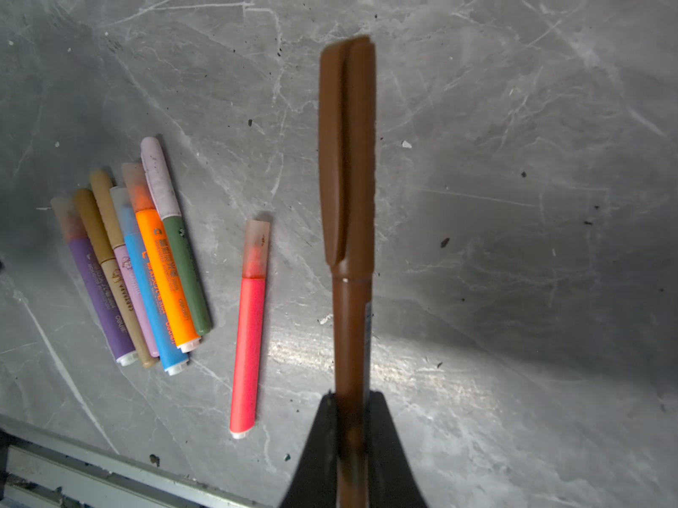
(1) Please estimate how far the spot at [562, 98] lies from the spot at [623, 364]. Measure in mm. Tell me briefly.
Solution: About 138 millimetres apart.
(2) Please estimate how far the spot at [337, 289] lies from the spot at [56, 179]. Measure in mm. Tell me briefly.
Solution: About 298 millimetres apart.
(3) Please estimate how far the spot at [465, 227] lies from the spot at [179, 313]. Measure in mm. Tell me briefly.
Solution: About 193 millimetres apart.
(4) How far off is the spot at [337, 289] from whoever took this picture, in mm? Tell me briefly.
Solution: 75 millimetres from the camera.
